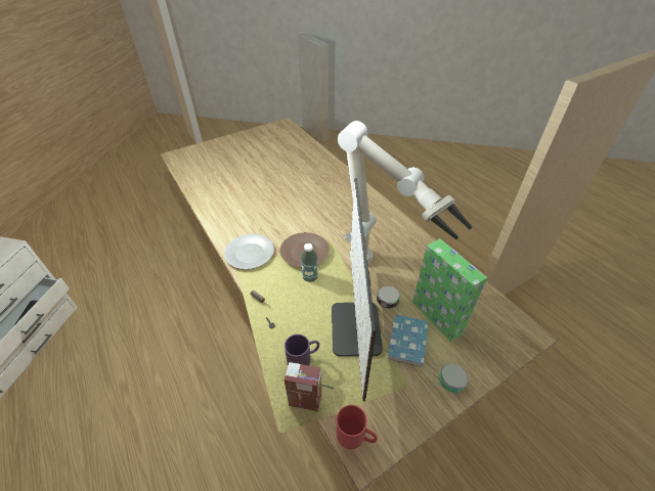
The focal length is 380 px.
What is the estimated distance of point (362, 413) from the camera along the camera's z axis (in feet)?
3.444

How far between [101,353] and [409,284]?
174.3cm

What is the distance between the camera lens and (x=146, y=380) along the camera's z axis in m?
1.981

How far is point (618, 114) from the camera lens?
5.374 ft

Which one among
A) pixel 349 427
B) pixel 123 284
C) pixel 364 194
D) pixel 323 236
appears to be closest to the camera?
pixel 349 427

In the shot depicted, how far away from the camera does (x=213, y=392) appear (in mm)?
1931

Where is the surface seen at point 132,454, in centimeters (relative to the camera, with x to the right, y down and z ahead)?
(-89.0, 95.6, 172.6)

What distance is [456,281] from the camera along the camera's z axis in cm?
115.4

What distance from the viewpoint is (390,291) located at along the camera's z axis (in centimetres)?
142.6

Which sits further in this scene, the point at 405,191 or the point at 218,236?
the point at 218,236

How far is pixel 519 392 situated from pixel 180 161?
219.8 cm

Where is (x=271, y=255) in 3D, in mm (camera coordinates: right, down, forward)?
(-235, 41, 1589)

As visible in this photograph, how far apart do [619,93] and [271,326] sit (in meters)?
1.655

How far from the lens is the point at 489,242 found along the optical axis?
8.838 ft

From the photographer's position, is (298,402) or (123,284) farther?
(123,284)

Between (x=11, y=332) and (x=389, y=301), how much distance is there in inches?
71.40

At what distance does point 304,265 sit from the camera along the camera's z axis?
56.84 inches
